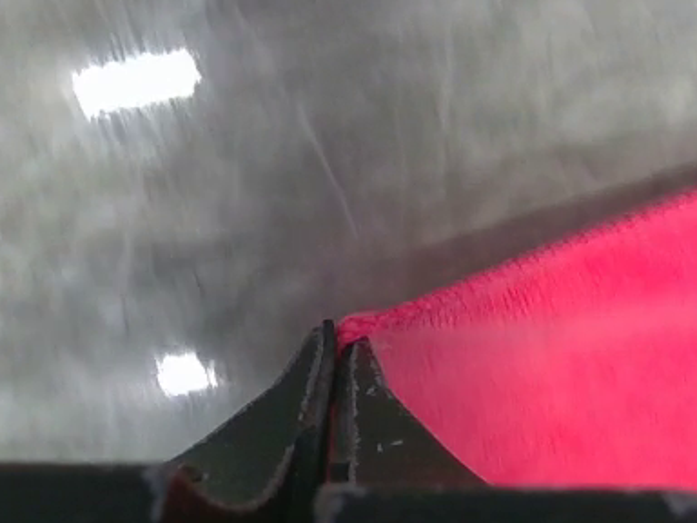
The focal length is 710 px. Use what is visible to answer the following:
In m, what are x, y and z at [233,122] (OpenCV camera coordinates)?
(-0.027, -0.032, 0.167)

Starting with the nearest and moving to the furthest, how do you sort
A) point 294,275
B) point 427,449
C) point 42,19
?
point 427,449 < point 42,19 < point 294,275

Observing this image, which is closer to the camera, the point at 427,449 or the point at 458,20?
the point at 427,449

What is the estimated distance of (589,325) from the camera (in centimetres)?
18.7

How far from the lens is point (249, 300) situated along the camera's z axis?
0.586 feet

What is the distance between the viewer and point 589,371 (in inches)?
7.43

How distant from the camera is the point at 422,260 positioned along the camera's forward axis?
0.595 ft

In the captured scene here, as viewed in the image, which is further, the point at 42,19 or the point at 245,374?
the point at 245,374

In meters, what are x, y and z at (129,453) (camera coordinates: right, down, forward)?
(-0.056, 0.049, 0.185)

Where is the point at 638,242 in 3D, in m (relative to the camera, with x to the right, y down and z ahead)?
(0.076, -0.005, 0.184)

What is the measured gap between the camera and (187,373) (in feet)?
0.594

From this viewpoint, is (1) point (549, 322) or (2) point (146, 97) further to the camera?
(1) point (549, 322)

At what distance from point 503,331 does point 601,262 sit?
0.103 feet

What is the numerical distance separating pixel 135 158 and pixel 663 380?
14.9 cm

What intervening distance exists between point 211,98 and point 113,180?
0.030m

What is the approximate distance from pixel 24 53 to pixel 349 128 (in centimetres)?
7.4

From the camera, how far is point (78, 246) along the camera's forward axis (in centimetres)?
17.0

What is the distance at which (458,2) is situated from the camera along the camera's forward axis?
0.167 metres

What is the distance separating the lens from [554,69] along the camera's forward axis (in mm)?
173

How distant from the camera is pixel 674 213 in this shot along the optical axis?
0.603 ft

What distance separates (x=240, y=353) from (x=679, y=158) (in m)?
0.125

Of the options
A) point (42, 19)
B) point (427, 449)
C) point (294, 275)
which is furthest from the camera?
point (294, 275)

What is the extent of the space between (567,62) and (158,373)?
12.8cm
